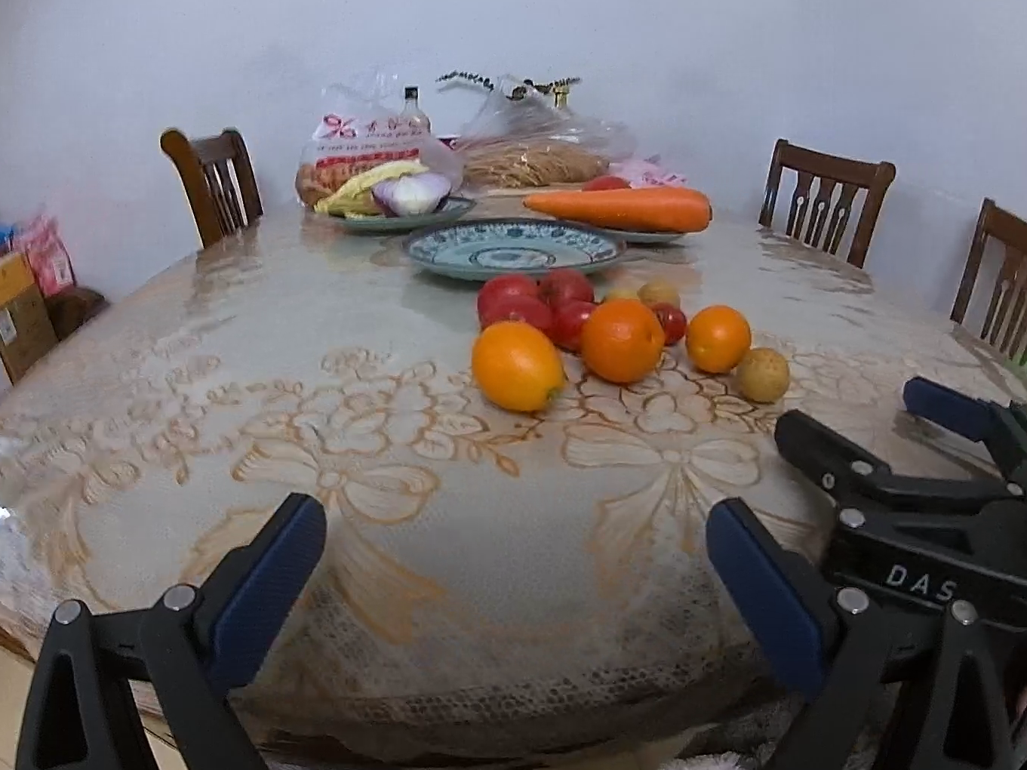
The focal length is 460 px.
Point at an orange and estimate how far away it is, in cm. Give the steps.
Location: (622, 332)
Opposite edges: (610, 381), (634, 299)
Apparent size = sqrt((634 - 610)^2 + (381 - 299)^2) = 85 px
Actual size: about 3.6 cm
Distance from the camera = focal length * actual size / apparent size = 460 * 3.6 / 85 = 19.5 cm
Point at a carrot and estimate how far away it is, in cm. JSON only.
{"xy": [635, 210], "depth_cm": 41.2}
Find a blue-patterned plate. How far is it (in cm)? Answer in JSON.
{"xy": [488, 247], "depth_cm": 38.9}
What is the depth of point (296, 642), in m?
0.09
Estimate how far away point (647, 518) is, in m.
0.13
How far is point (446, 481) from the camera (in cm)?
14.3
